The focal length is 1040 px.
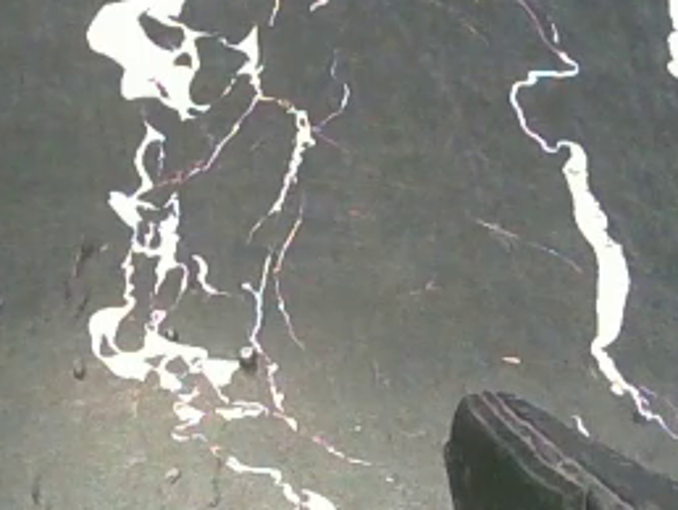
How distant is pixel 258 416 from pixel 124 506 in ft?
0.099

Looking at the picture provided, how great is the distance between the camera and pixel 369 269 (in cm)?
21.3

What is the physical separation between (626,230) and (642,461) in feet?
0.164

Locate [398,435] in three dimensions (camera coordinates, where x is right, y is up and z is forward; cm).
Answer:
(1.1, -3.4, 19.6)

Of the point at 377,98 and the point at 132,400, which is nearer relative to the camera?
the point at 132,400

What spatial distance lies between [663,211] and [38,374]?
0.133 m

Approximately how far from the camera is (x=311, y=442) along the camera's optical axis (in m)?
0.194

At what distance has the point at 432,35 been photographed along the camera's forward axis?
24.6cm

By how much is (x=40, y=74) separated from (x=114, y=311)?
6.5 centimetres

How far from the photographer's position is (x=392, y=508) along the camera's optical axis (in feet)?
0.619

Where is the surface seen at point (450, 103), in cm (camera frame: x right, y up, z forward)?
(2.4, 3.3, 23.6)

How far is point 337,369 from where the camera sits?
20.2cm

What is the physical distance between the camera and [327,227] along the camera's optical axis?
0.715ft

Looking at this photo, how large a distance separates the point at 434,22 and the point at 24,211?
10.5 cm

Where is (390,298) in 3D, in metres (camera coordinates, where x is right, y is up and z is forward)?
(0.010, -0.009, 0.210)

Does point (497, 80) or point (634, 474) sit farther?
point (497, 80)

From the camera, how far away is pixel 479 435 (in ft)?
0.457

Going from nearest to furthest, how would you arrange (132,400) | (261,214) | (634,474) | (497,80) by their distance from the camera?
(634,474) < (132,400) < (261,214) < (497,80)

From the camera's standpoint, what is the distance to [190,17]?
24.6cm

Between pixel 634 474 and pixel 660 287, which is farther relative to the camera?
pixel 660 287

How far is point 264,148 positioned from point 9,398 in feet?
0.253

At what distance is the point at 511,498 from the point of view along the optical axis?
0.126m

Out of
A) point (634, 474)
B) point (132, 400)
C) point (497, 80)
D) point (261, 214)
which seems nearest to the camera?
point (634, 474)
